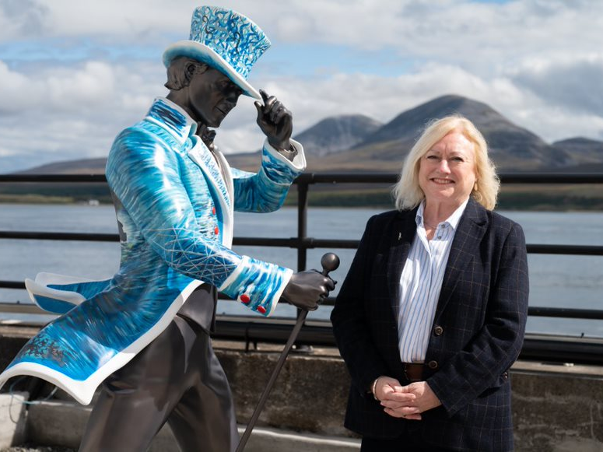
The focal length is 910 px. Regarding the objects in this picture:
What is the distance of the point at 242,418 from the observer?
5181 mm

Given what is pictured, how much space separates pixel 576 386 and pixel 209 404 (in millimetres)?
2461

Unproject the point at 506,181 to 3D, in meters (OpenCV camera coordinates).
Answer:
(1.12, -0.24, 4.98)

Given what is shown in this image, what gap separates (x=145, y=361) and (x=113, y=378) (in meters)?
0.11

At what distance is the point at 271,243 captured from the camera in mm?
5388

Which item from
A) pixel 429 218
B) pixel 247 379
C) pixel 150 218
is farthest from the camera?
pixel 247 379

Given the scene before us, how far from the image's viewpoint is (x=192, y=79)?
286 centimetres

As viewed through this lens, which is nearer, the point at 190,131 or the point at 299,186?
the point at 190,131

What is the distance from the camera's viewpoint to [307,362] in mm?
4957

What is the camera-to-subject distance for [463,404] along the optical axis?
2.86m

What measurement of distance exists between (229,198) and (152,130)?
0.35m

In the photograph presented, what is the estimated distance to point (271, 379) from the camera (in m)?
2.83

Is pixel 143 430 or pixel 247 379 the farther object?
pixel 247 379

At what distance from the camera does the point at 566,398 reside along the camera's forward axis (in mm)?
4650

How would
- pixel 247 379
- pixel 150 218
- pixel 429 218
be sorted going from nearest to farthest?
1. pixel 150 218
2. pixel 429 218
3. pixel 247 379

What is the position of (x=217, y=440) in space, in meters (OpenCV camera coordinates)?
(-0.27, 0.69, 2.90)

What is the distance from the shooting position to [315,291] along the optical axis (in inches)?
104

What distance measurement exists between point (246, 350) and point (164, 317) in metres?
2.47

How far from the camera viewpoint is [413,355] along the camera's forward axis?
293 cm

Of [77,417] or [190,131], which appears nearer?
[190,131]

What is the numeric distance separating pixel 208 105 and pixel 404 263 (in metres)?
0.83

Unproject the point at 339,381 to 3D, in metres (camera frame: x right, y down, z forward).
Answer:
(0.21, 0.84, 4.91)

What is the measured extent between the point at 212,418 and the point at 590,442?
2.51m
